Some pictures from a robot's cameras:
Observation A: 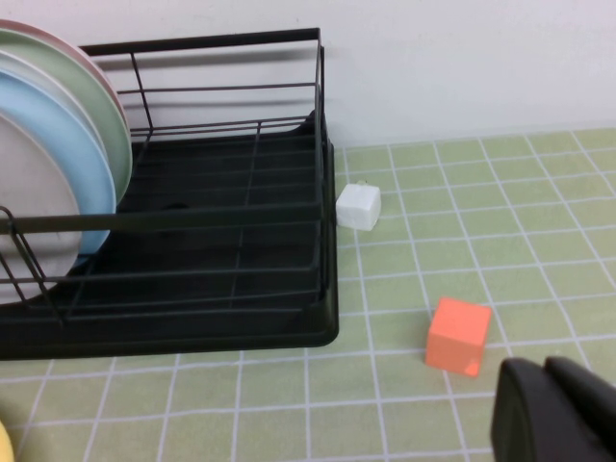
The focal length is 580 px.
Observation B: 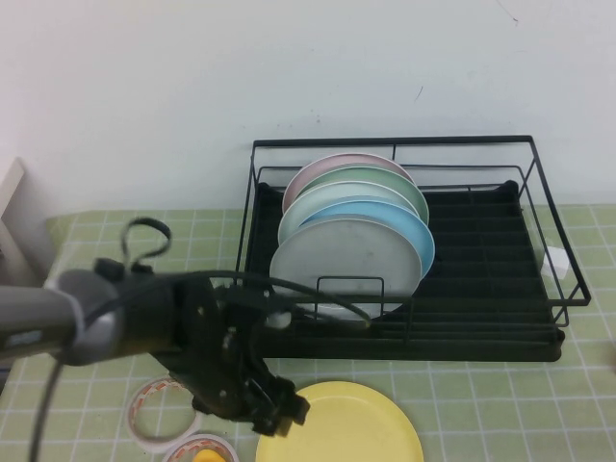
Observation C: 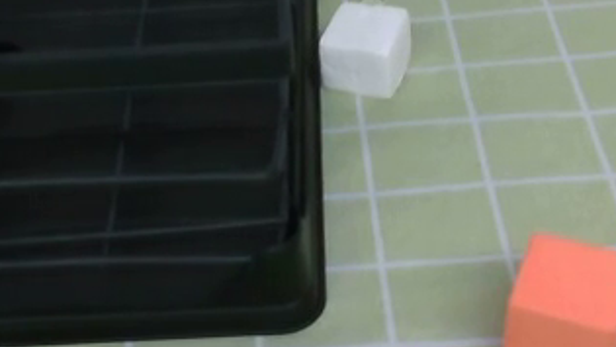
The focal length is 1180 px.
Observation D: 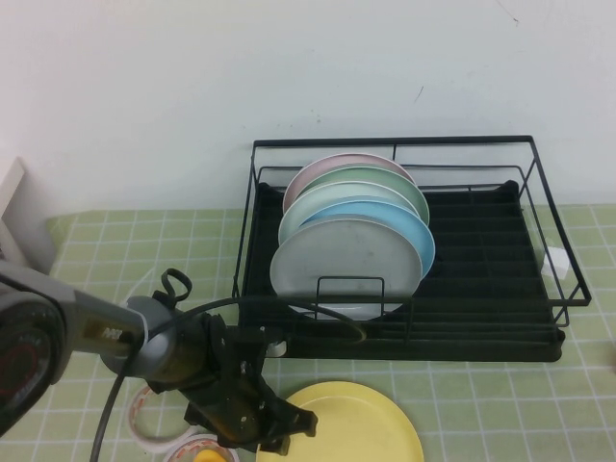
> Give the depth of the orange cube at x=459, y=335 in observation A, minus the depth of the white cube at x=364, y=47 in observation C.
-15.3 centimetres.
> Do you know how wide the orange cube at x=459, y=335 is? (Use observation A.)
3.9 centimetres.
